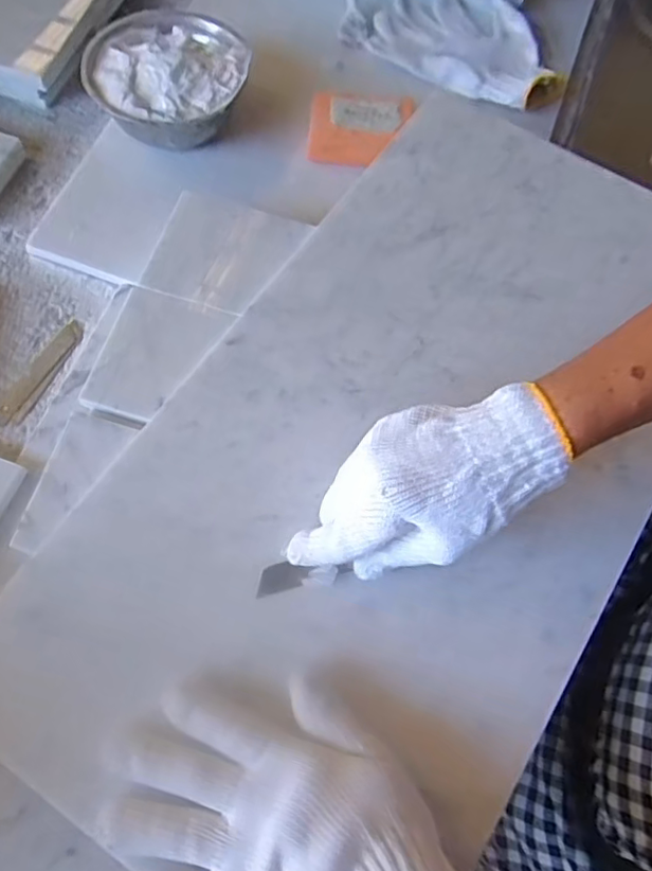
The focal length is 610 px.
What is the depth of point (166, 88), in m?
0.533
